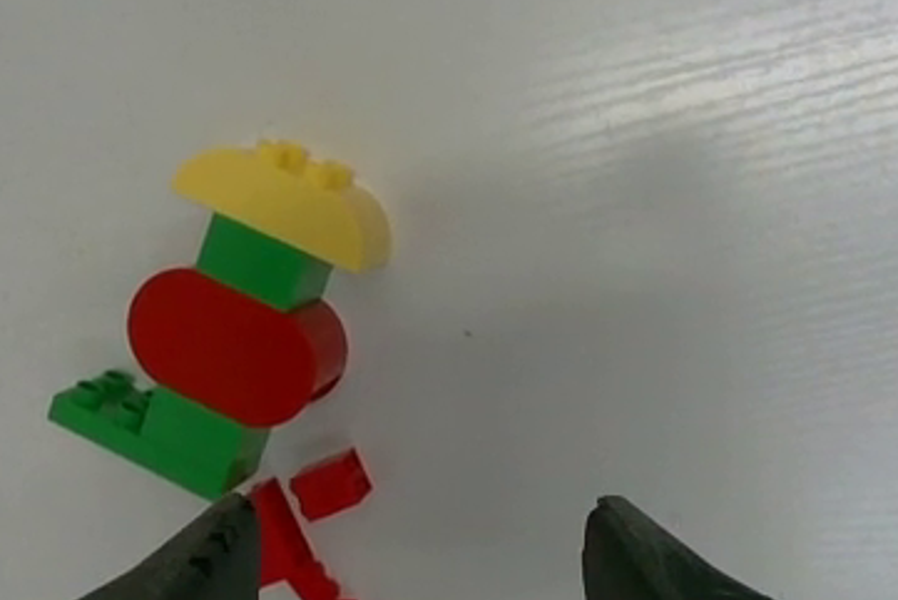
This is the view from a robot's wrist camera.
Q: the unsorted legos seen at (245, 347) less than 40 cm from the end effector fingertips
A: Yep.
